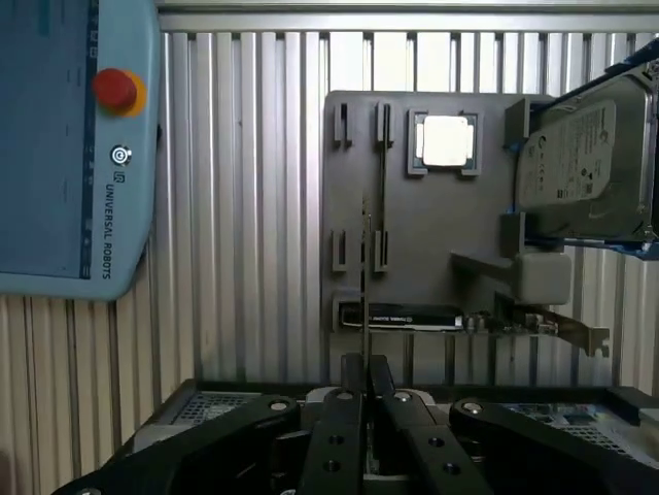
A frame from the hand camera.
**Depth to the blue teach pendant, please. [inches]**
Approximately 13.0 in.

